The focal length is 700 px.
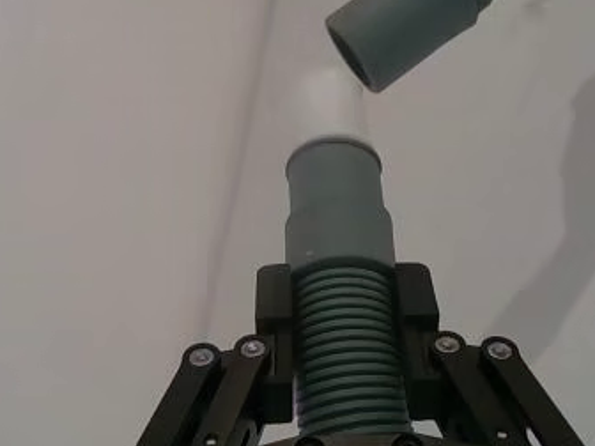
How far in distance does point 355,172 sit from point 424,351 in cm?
4.6

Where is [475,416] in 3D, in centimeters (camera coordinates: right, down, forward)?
(3.1, 3.4, 12.0)

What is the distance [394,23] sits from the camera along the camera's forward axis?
7.16 inches

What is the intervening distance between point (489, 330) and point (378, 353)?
143 mm

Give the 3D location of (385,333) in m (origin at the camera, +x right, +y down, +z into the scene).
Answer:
(0.018, 0.023, 0.144)

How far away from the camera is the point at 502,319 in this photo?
269mm

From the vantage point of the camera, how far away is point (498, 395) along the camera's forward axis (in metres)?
0.13

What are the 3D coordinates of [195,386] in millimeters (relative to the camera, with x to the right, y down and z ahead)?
(-19, 30, 129)

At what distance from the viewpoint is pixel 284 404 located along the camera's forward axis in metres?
0.14

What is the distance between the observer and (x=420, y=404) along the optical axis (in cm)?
13.6

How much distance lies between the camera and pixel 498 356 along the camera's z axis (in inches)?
5.36

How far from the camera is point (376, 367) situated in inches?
5.46

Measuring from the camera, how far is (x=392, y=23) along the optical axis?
0.18 m

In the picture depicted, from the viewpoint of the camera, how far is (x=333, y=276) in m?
0.15
